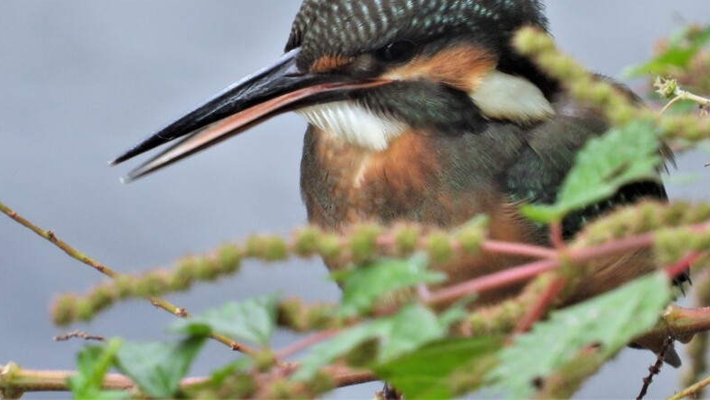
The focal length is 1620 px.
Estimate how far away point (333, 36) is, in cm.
24.2
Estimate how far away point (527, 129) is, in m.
0.257
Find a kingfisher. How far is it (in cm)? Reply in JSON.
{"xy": [418, 99], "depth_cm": 24.9}
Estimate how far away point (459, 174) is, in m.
0.251
